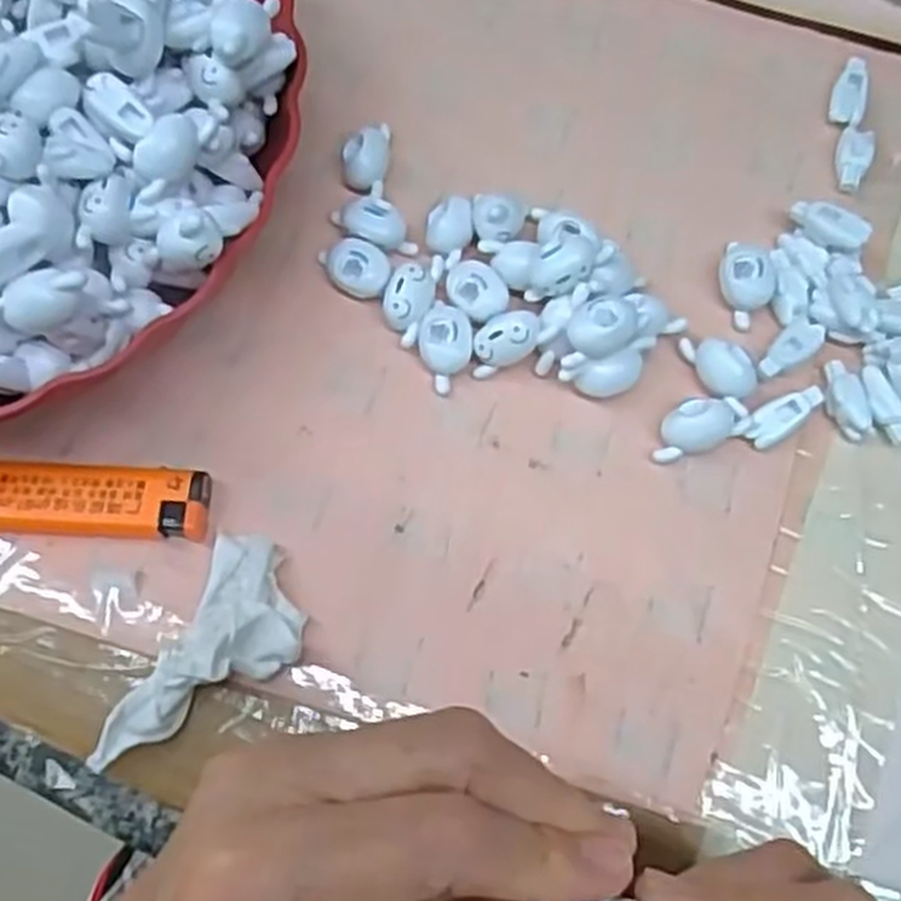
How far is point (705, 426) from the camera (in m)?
0.31
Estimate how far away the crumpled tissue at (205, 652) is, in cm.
29.1
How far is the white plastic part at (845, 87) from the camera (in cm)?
36.2
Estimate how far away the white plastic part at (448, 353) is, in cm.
32.9
